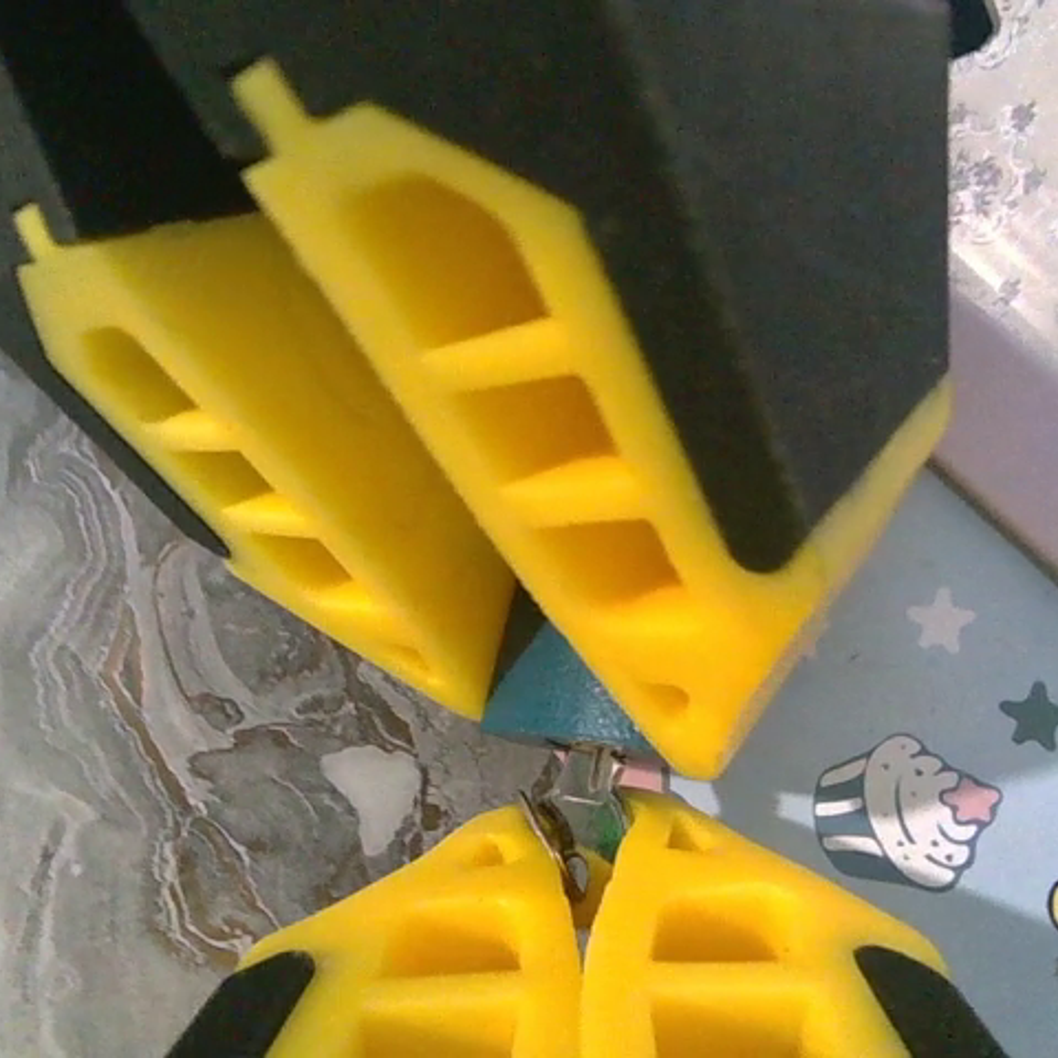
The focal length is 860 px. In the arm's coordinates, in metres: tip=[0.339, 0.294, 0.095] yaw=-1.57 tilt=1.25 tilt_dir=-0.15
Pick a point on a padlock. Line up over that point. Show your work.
Padlock: at (563, 695)
Spot straight below the gripper: (582, 855)
Gap right in the image ≈ -0.008 m
Gap up in the image ≈ 0.012 m
Image right, in the arm's axes = (cos(yaw), sin(yaw)) = (cos(-1.57), sin(-1.57)) = (0.001, -1.000)
Image up, in the arm's axes = (-sin(yaw), cos(yaw)) = (1.000, 0.001)
Move = gap right × image right + gap up × image up = -0.008 × (0.001, -1.000) + 0.012 × (1.000, 0.001) = (0.012, 0.008) m
New position = tip + move = (0.339, 0.294) + (0.012, 0.008) = (0.351, 0.302) m
Length of the move = √(0.012² + 0.008²) = 0.014 m
Lined up already (within 0.02 m)? 0.014 < 0.02, so yes
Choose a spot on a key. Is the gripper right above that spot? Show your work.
Key: at (585, 796)
Spot straight below the gripper: (582, 855)
Gap right in the image ≈ -0.003 m
Gap up in the image ≈ 0.004 m
Image right, in the arm's axes = (cos(yaw), sin(yaw)) = (cos(-1.57), sin(-1.57)) = (0.001, -1.000)
Image up, in the arm's axes = (-sin(yaw), cos(yaw)) = (1.000, 0.001)
Move = gap right × image right + gap up × image up = -0.003 × (0.001, -1.000) + 0.004 × (1.000, 0.001) = (0.004, 0.003) m
New position = tip + move = (0.339, 0.294) + (0.004, 0.003) = (0.343, 0.297) m
Length of the move = √(0.004² + 0.003²) = 0.005 m
Lined up (within 0.02 m)? 0.005 < 0.02, so yes
